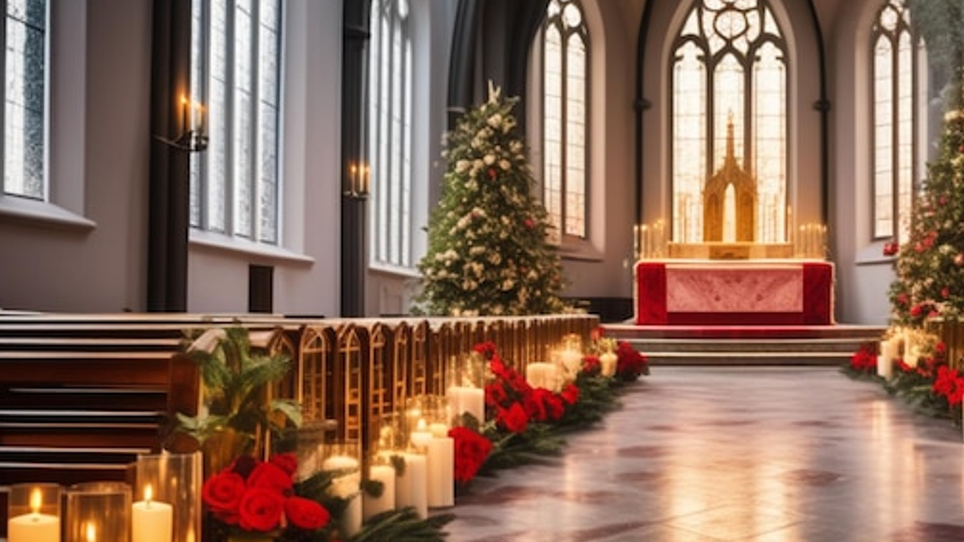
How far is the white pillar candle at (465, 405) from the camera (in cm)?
660.9
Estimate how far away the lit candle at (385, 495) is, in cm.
446.5
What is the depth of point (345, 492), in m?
3.965
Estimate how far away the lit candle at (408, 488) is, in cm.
480.5
